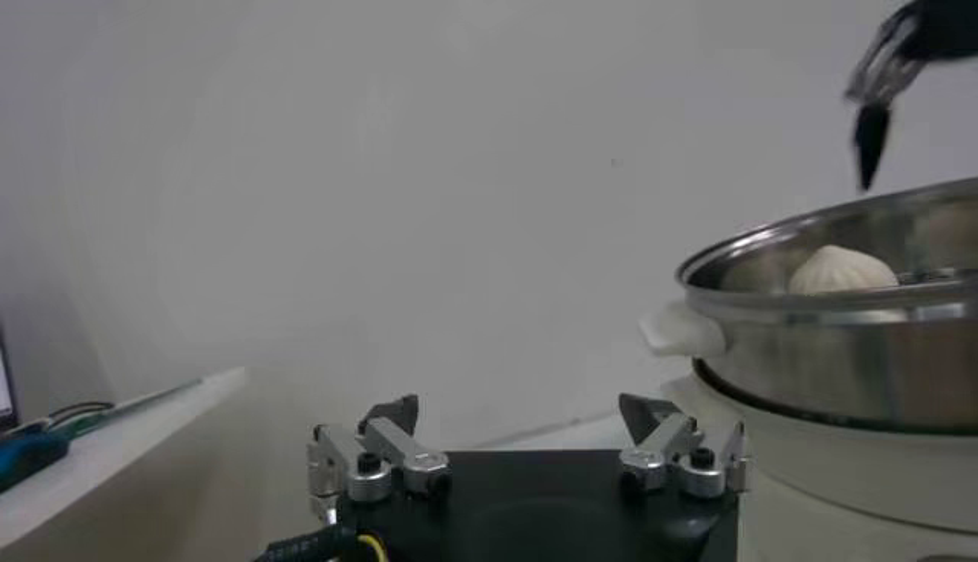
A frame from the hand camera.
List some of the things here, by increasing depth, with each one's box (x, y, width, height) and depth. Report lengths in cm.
silver steamer pot: [677, 179, 301, 256], 23.3 cm
white electric cooker: [640, 179, 338, 383], 25.4 cm
white steamed bun: [789, 246, 110, 49], 39.4 cm
black computer monitor: [0, 339, 18, 92], 61.6 cm

